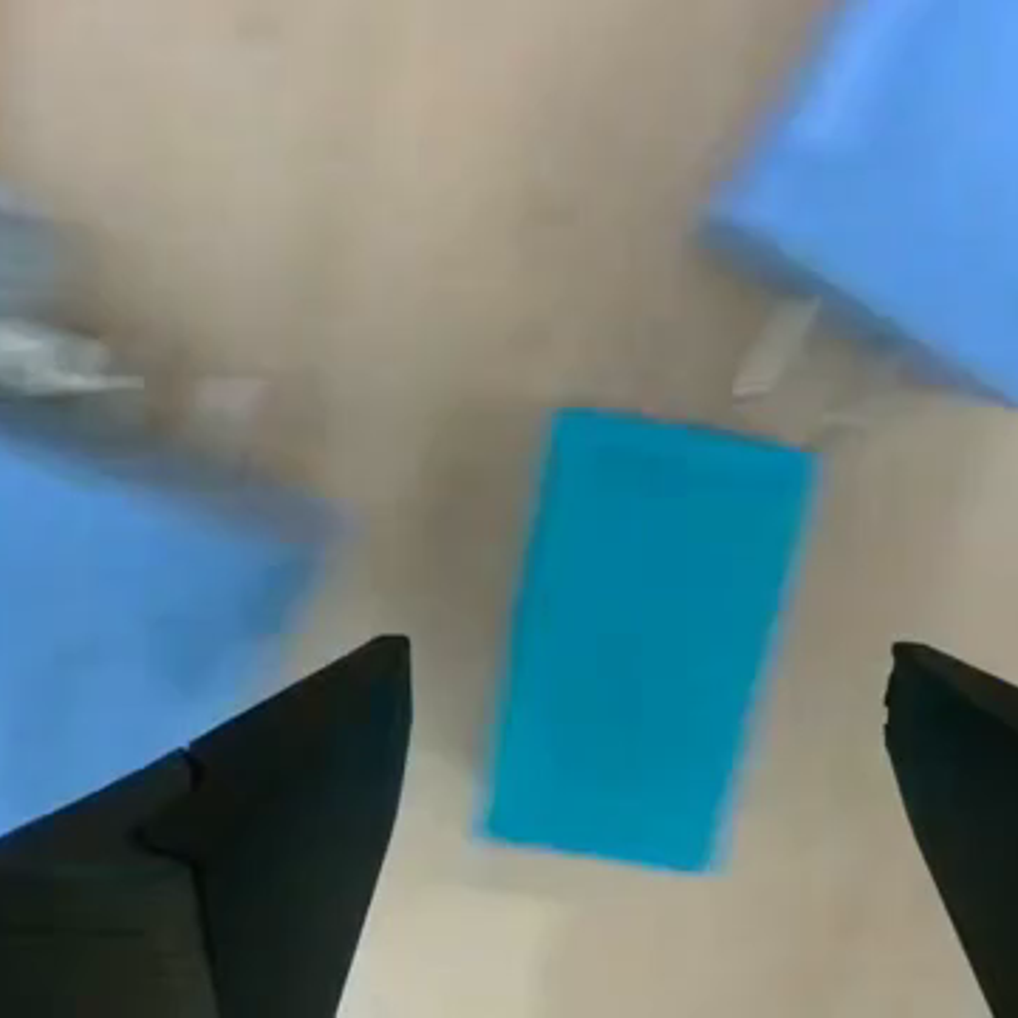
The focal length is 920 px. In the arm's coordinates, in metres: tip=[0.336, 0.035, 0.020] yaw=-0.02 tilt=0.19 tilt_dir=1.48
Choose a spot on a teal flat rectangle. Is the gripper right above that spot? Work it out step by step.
Teal flat rectangle: at (643, 637)
Where the gripper would land: (637, 651)
Gap right in the picture ≈ 0.001 m
Gap up in the picture ≈ 0.002 m
Picture right, in the arm's axes = (cos(yaw), sin(yaw)) = (cos(-0.02), sin(-0.02)) = (1.000, -0.020)
Picture up, in the arm's axes = (-sin(yaw), cos(yaw)) = (0.020, 1.000)
Move = gap right * picture right + gap up * picture up = 0.001 * (1.000, -0.020) + 0.002 * (0.020, 1.000) = (0.001, 0.002) m
Target = tip + move = (0.336, 0.035) + (0.001, 0.002) = (0.337, 0.037) m
Distance to move = sqrt(0.001^2 + 0.002^2) = 0.002 m
Lined up (within 0.02 m)? 0.002 < 0.02, so yes
